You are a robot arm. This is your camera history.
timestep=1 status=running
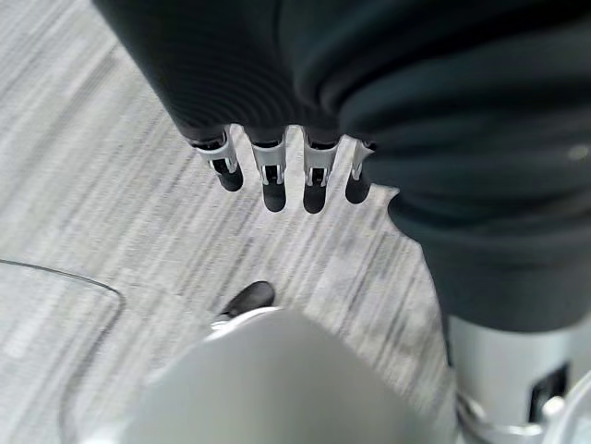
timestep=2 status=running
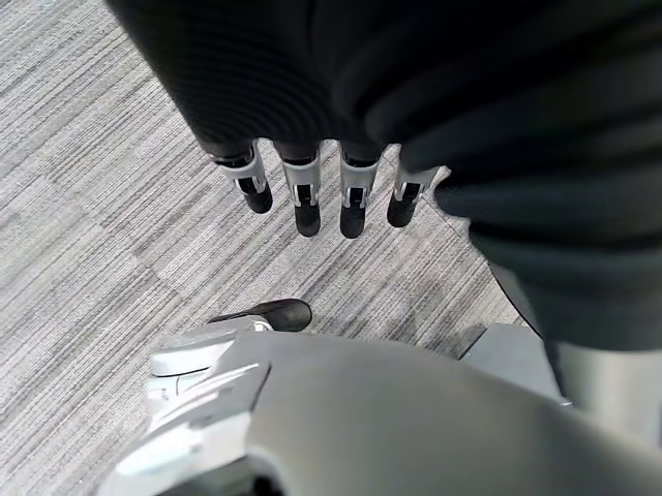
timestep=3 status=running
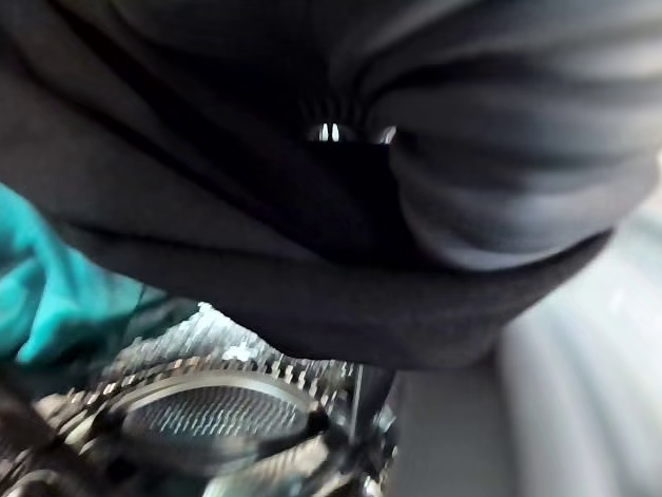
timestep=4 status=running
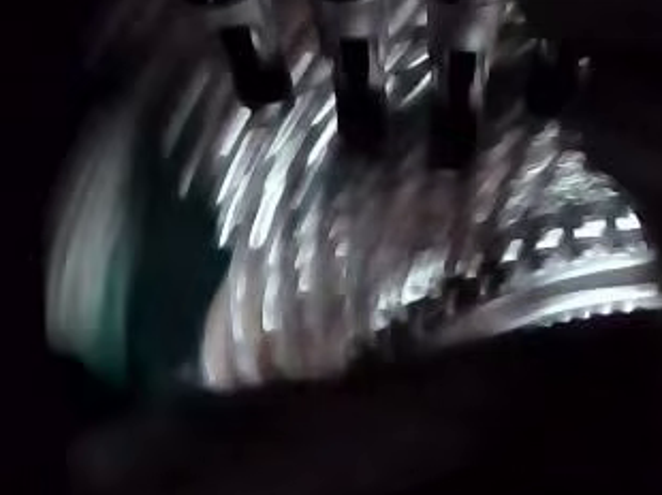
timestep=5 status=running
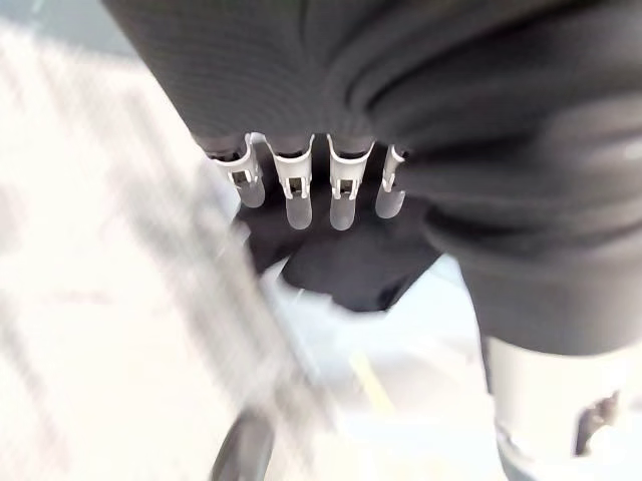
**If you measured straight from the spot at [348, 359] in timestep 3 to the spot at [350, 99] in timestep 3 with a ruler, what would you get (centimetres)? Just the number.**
6.2

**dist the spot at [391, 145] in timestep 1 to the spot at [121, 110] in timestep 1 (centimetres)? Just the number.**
68.2

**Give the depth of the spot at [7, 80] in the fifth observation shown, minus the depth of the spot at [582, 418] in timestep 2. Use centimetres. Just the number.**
23.7

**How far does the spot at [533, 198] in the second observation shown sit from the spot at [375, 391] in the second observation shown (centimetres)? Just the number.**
8.1

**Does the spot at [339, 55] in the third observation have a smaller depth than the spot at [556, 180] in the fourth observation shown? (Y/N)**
Y

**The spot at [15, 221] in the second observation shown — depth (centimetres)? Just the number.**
54.5

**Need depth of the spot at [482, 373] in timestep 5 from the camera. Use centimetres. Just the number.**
28.6

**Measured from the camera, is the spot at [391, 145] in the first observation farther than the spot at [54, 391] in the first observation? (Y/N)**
N

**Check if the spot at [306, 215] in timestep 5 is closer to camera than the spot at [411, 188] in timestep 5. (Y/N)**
N

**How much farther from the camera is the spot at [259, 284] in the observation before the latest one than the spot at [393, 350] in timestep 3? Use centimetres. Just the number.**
2.6

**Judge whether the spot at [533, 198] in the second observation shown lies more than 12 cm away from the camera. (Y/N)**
N

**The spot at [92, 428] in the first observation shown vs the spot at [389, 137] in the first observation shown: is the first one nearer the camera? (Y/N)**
N

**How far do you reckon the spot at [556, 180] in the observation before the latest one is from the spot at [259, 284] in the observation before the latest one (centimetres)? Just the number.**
4.5

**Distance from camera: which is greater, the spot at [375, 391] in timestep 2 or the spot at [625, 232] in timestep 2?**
spot at [375, 391] in timestep 2

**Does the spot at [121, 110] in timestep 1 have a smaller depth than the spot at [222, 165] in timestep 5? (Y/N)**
N

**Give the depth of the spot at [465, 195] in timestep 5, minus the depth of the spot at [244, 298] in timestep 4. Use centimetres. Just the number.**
-3.4

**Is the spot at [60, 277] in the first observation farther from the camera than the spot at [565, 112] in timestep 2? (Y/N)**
Y

